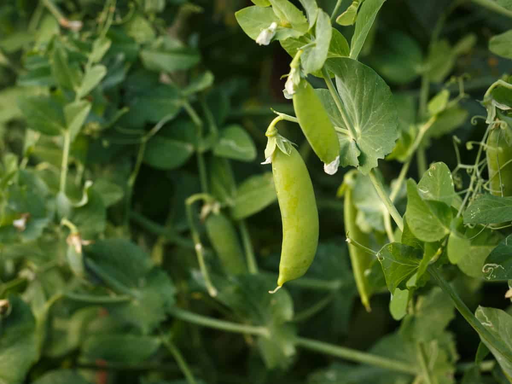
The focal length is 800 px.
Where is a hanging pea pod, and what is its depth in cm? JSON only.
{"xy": [295, 213], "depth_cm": 38.4}
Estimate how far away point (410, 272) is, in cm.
39.2
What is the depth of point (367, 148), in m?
0.388
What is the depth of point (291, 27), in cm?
37.5
